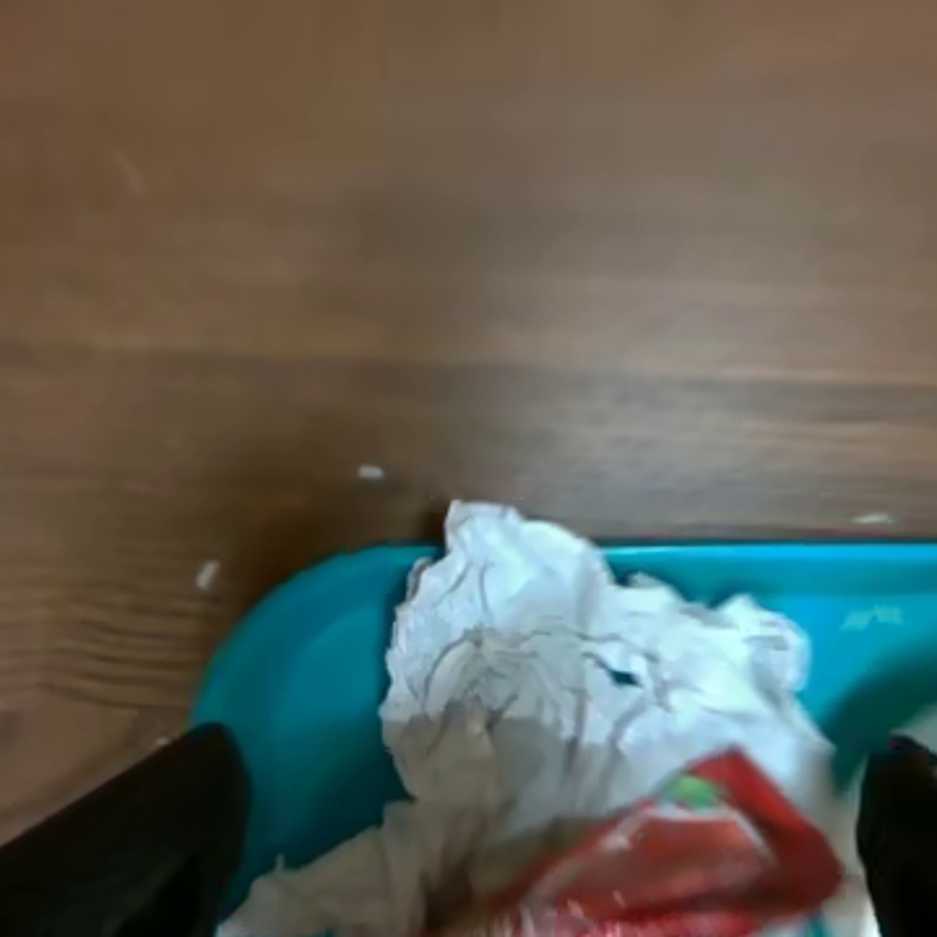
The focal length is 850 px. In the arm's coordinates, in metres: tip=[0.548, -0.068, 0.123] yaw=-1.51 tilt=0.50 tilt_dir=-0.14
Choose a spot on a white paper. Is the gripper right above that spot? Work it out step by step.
White paper: pixel (581, 680)
Spot straight below the gripper: (502, 628)
Error right in the image ~ 0.019 m
Error up in the image ~ -0.012 m
Image right, in the arm's axes = (cos(yaw), sin(yaw)) = (cos(-1.51), sin(-1.51)) = (0.061, -0.998)
Image up, in the arm's axes = (-sin(yaw), cos(yaw)) = (0.998, 0.061)
Move = error right * image right + error up * image up = 0.019 * (0.061, -0.998) + (-0.012) * (0.998, 0.061) = (-0.011, -0.020) m
New position = tip + move = (0.548, -0.068) + (-0.011, -0.020) = (0.537, -0.088) m
Length of the move = sqrt((-0.011)**2 + (-0.020)**2) = 0.023 m
Lined up (within 0.02 m)? 0.023 >= 0.02, so no
